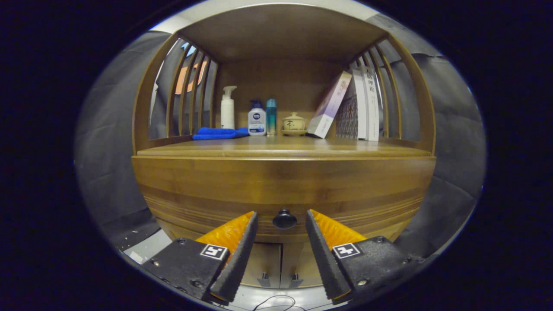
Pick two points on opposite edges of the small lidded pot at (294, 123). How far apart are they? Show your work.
Actual size ≈ 7.1 cm
Opposite edges: (282, 123), (305, 123)
Size in the image = 305 - 282 = 23 px
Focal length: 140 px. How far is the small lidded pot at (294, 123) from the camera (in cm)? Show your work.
Distance from the camera = focal length * actual size / size in the image = 140 * 7.1 / 23 = 43.2 cm
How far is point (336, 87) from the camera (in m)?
0.312
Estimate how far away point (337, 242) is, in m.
0.076
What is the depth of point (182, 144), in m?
0.234
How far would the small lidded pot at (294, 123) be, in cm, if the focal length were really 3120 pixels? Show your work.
Distance from the camera = focal length * actual size / size in the image = 3120 * 7.1 / 23 = 963.1 cm
